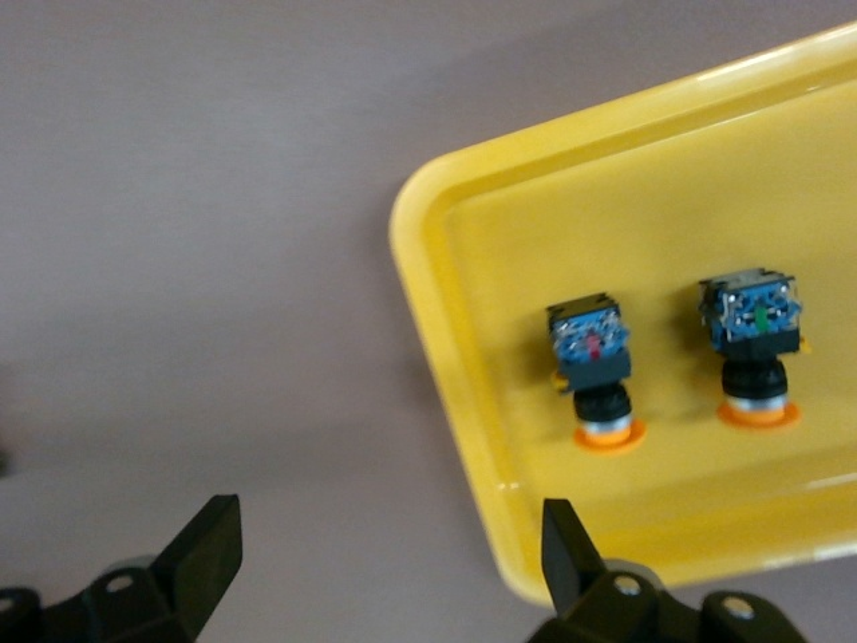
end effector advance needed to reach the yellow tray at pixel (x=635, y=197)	0.11 metres
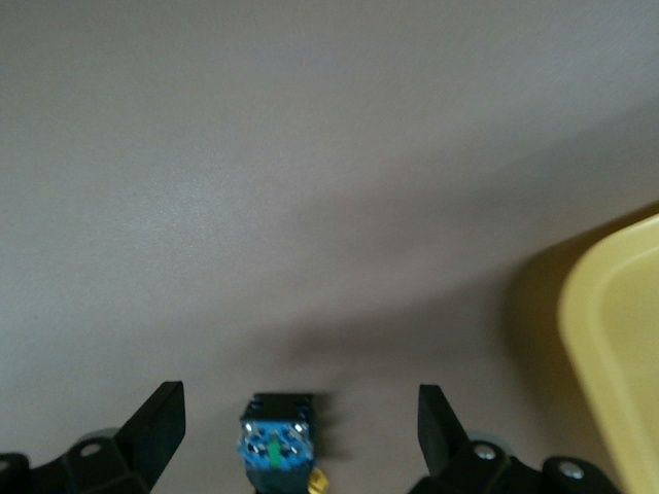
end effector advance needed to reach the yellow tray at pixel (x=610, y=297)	0.03 metres
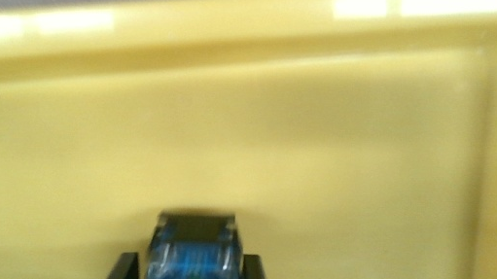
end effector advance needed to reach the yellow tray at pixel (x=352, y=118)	0.01 metres
